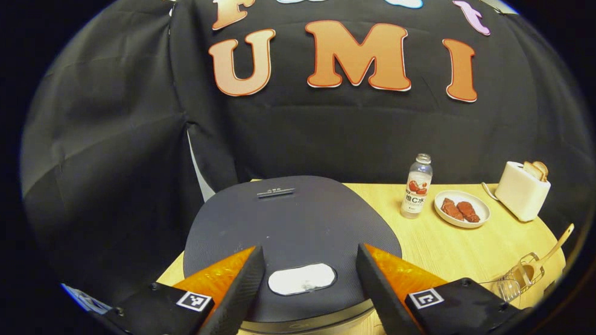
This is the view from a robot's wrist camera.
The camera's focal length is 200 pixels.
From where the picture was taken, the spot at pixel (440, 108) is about 52 cm away.
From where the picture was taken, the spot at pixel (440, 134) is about 56 cm away.
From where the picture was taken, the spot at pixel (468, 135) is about 52 cm away.
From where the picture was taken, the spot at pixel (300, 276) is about 13 cm away.
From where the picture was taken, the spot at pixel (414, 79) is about 51 cm away.
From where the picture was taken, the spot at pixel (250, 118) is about 74 cm away.
